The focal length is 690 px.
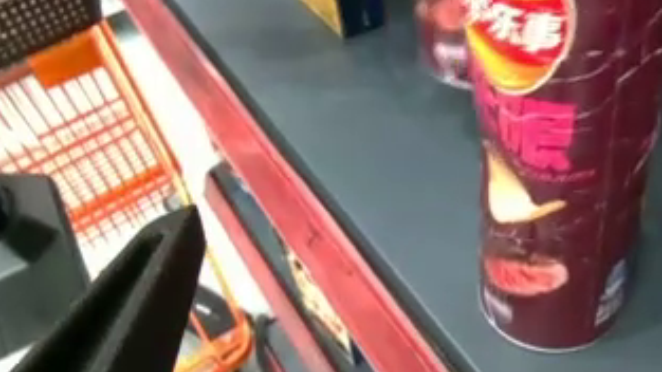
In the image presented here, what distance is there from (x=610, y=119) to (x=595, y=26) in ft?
0.109

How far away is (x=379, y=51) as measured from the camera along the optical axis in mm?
481

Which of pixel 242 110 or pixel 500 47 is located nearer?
pixel 500 47

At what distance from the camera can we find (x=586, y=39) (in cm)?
18.7

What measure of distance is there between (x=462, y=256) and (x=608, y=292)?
0.086 m

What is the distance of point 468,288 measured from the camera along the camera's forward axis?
0.325 m

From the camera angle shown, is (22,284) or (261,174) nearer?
(261,174)

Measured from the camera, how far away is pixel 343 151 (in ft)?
1.368

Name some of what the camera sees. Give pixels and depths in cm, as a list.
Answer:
- red strip [347,305]: 36.7 cm

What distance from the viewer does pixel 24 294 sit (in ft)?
1.779

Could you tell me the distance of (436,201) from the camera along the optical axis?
37.0 centimetres

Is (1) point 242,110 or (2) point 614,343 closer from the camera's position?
(2) point 614,343

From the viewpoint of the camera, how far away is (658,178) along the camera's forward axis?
0.348 m

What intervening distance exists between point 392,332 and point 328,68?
0.699 ft

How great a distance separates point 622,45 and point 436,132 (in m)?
0.224

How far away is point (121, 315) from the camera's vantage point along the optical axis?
9.6 centimetres

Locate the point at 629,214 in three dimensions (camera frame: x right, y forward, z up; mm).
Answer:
(108, 240, -10)

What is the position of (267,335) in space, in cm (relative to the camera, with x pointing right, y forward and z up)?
(-11.8, 132.5, -28.5)
